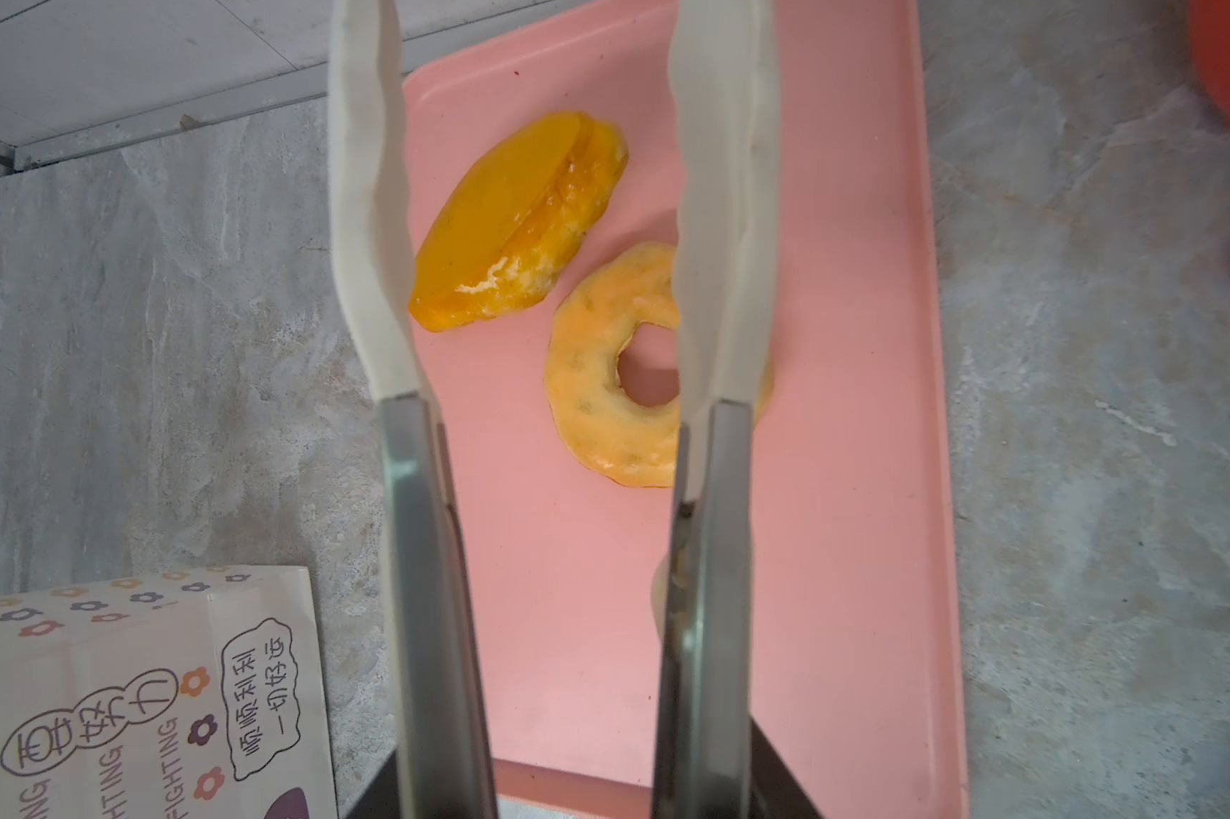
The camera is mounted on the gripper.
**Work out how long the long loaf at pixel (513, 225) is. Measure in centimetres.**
12.2 centimetres

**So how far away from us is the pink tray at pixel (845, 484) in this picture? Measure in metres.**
0.208 metres

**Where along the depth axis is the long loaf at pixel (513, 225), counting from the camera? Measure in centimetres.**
20.1 centimetres

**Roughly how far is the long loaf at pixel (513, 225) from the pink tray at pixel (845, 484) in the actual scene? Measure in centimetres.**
17.7 centimetres

